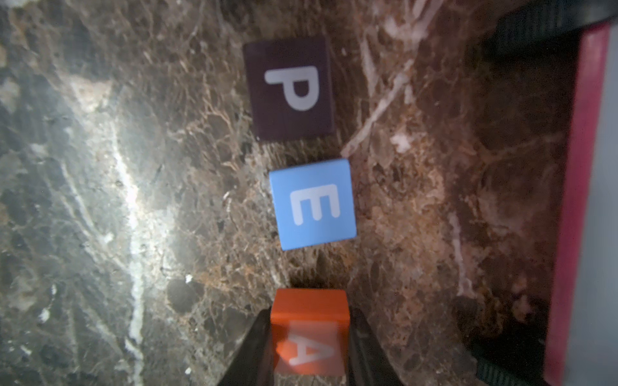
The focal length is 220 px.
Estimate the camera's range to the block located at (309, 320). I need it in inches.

about 3.2 inches

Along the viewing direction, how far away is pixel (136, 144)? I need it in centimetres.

about 8.9 centimetres

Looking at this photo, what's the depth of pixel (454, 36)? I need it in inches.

about 3.6 inches

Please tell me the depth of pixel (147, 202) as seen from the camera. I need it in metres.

about 0.093 metres

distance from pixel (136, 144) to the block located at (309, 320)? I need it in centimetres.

about 9.5 centimetres

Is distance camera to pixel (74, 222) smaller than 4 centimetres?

nope

